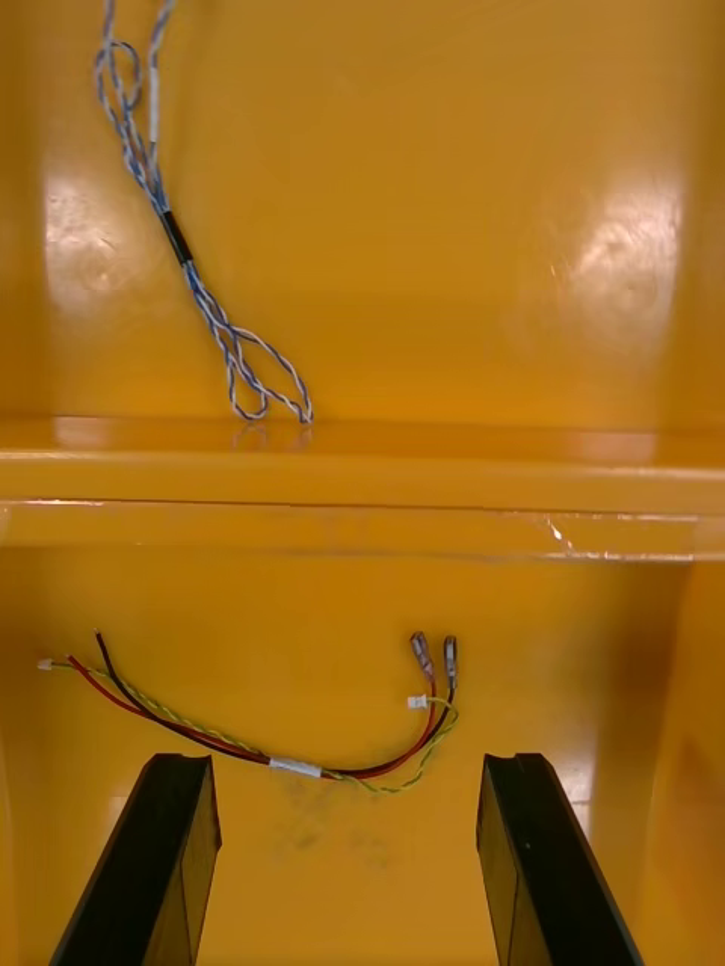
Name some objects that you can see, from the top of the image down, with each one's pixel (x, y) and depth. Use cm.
- blue white twisted cable: [120, 106]; 21.6 cm
- red black wire harness: [438, 711]; 26.1 cm

